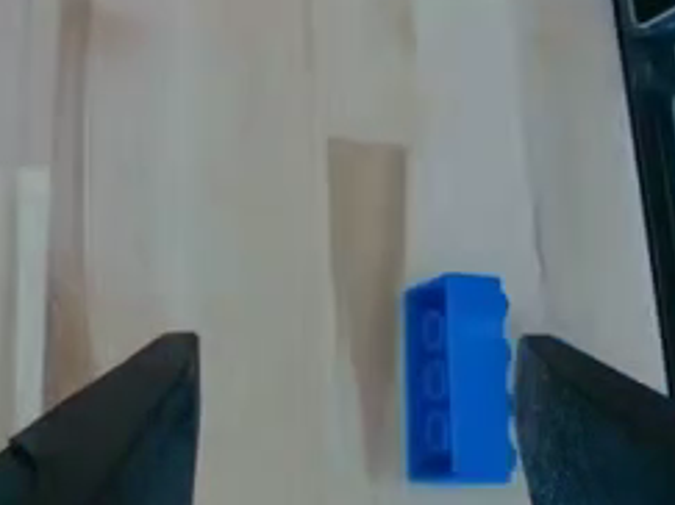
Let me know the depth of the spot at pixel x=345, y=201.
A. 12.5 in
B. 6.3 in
A
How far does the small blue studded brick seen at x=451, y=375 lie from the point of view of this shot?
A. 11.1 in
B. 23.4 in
A
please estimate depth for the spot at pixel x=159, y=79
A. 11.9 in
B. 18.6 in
A
